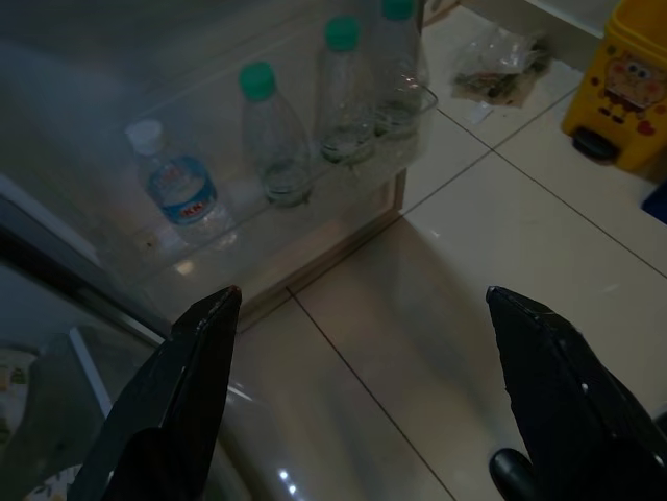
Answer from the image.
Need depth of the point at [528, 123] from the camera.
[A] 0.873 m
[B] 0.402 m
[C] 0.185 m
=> A
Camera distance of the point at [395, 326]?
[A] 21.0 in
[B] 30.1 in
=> B
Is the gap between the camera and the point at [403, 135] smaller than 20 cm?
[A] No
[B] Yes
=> A
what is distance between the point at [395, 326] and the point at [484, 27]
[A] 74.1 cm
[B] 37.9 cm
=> A
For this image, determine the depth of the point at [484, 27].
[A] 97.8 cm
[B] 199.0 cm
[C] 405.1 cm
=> A
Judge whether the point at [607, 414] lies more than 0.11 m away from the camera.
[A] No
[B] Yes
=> A
